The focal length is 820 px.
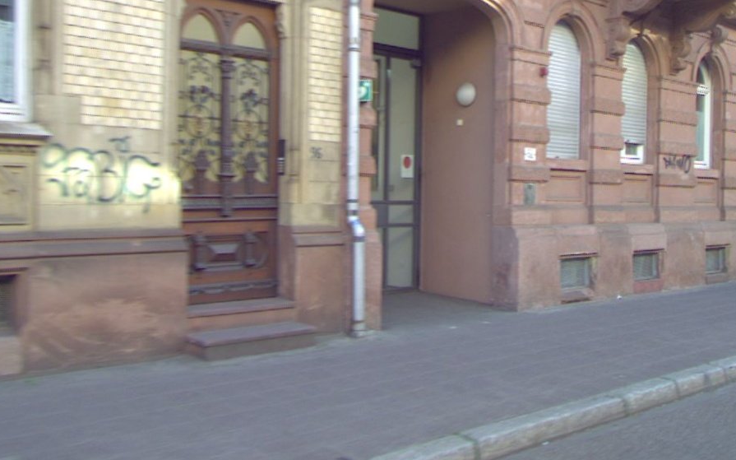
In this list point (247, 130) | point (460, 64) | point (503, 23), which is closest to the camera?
point (247, 130)

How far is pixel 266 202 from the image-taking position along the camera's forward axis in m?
7.77

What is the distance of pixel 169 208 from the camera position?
6856mm

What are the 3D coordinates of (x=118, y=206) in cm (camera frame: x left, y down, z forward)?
(202, -18, 653)

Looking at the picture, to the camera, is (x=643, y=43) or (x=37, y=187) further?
(x=643, y=43)

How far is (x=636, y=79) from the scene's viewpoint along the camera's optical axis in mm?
12384

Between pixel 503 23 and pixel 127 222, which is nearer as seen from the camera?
pixel 127 222

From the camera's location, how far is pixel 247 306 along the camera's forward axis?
24.0ft

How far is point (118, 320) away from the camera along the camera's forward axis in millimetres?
6471

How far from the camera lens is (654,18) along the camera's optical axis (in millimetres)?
12147

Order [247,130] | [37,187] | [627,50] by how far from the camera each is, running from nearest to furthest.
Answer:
[37,187], [247,130], [627,50]

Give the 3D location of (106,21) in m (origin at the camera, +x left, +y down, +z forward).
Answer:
(2.09, -1.60, 6.37)

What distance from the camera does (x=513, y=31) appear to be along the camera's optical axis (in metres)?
9.99

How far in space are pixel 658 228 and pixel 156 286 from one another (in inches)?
321

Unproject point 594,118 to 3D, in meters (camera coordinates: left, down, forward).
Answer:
(-3.11, -1.49, 11.30)

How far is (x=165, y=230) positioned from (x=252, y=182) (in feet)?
3.77

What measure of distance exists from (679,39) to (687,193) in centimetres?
233

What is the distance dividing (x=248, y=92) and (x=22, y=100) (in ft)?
6.95

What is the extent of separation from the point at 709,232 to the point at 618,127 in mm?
2876

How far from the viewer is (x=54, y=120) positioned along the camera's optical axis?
612cm

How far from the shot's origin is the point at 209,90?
7.31 metres

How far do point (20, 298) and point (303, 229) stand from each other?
8.91ft

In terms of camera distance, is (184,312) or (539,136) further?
(539,136)
